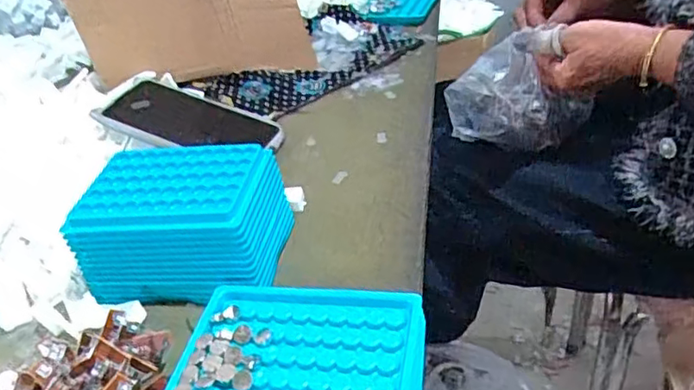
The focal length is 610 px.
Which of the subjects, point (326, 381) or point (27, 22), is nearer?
point (326, 381)

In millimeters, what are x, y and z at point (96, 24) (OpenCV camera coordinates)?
(-262, -178, 632)

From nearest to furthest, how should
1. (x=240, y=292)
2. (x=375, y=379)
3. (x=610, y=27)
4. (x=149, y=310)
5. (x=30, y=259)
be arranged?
(x=375, y=379) < (x=240, y=292) < (x=149, y=310) < (x=30, y=259) < (x=610, y=27)

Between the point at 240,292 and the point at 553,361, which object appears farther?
the point at 553,361

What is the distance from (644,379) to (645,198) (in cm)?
67.4

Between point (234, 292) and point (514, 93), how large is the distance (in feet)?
1.233

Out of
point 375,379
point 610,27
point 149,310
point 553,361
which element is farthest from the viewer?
point 553,361

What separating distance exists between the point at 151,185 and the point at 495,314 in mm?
1004

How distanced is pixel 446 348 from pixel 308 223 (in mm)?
623

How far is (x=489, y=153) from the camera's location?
25.58 inches

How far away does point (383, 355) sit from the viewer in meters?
0.337

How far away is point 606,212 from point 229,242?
39.6 centimetres

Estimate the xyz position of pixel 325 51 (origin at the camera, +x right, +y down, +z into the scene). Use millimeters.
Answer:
(-25, -173, 730)

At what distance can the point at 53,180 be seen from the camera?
0.550m

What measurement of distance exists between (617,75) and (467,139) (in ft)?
0.528

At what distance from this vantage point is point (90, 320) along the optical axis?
420 mm

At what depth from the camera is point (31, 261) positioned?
47.5cm

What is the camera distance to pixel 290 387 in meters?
0.327

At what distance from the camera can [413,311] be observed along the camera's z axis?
0.355 meters

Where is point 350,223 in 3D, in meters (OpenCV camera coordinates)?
(0.003, 0.022, 0.481)

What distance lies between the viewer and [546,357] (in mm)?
1175

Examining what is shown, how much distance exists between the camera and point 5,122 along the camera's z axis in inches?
25.40

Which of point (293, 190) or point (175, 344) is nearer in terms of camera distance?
point (175, 344)
